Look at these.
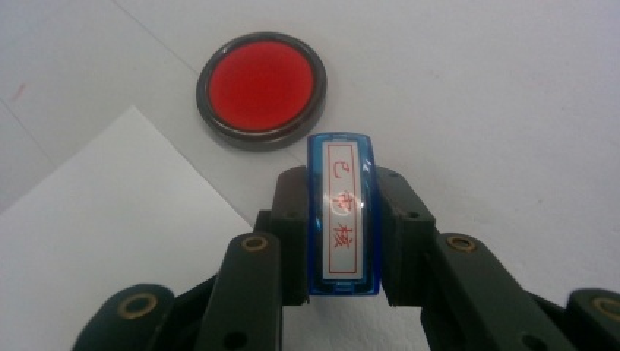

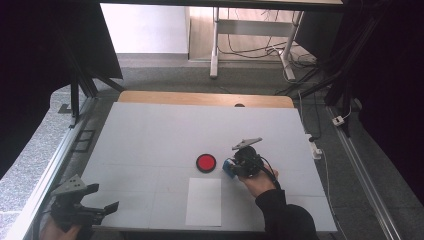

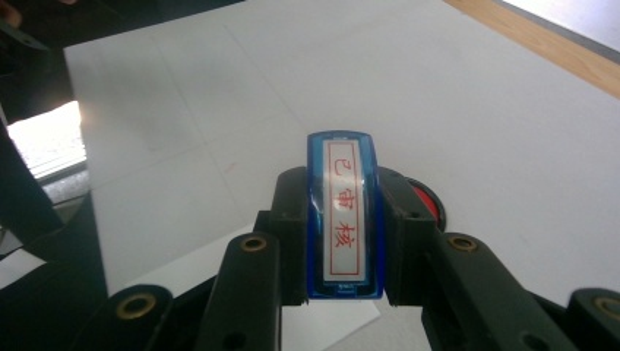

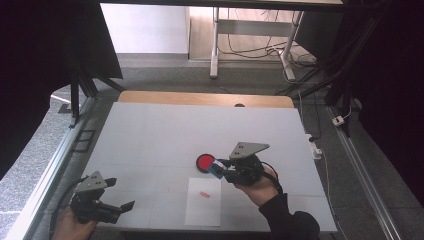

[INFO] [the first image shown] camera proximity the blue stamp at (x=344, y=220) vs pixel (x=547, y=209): blue stamp at (x=344, y=220)
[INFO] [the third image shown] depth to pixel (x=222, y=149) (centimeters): 30.3
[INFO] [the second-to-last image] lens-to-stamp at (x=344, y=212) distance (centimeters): 8.8
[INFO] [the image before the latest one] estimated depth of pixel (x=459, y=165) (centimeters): 28.5
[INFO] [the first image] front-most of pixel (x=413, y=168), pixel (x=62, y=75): pixel (x=413, y=168)
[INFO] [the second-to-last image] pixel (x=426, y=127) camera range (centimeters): 31.3
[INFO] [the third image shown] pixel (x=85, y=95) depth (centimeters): 35.6
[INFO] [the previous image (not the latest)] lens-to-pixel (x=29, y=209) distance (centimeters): 43.0
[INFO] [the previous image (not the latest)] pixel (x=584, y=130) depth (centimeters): 30.5
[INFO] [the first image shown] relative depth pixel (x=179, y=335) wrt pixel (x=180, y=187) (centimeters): -10.3
